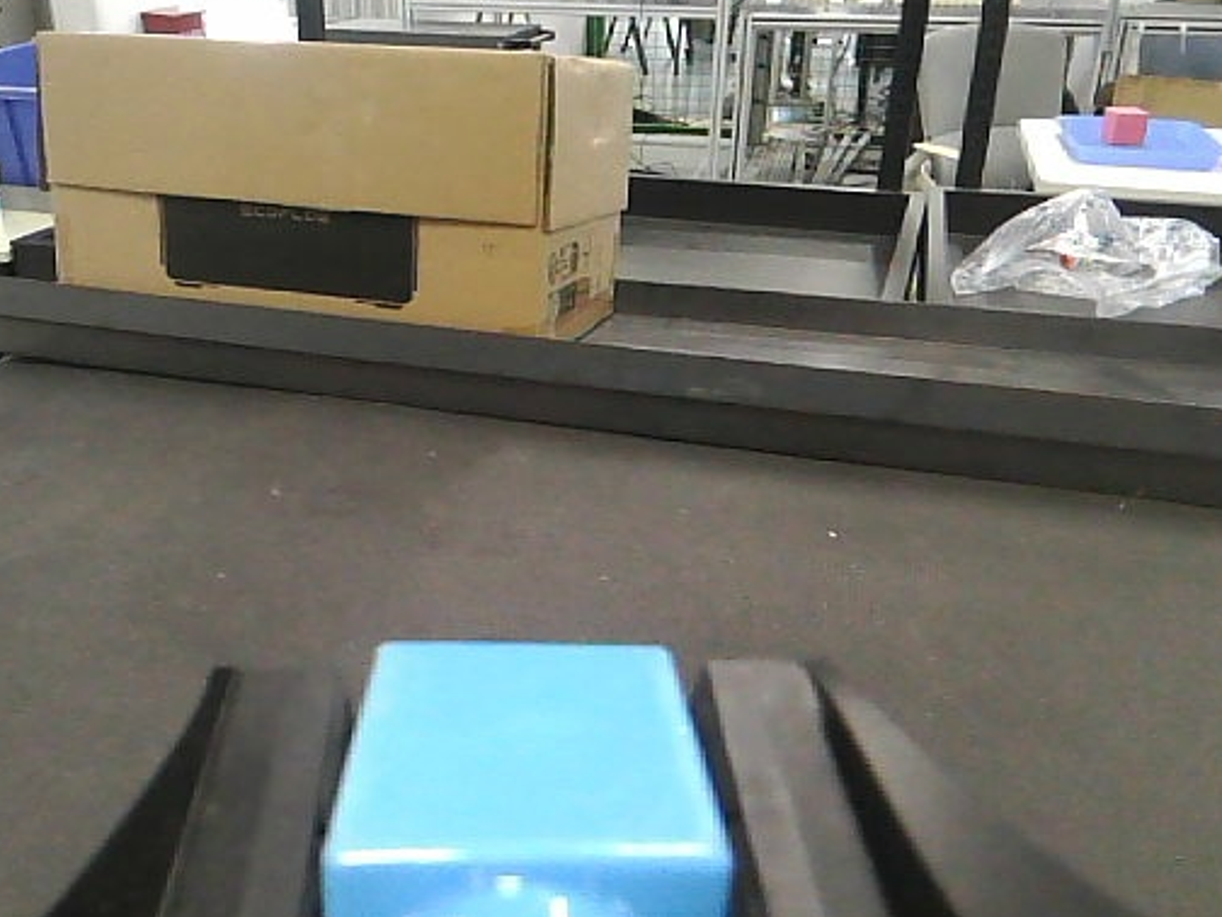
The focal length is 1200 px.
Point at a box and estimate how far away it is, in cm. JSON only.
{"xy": [326, 127], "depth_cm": 96.8}
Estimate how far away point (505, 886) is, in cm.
8.4
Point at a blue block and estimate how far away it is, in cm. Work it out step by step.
Location: (522, 772)
Edges: (323, 844), (733, 844)
Span in the image = 733 - 323 = 410 px
Actual span ≈ 2.9 cm
Distance from the camera = focal length · actual span / span in the image = 1200 · 2.9 / 410 = 8.5 cm
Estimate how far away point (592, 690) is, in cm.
10.6
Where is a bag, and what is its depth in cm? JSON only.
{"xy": [1089, 251], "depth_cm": 146.8}
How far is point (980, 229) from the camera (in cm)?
166.9
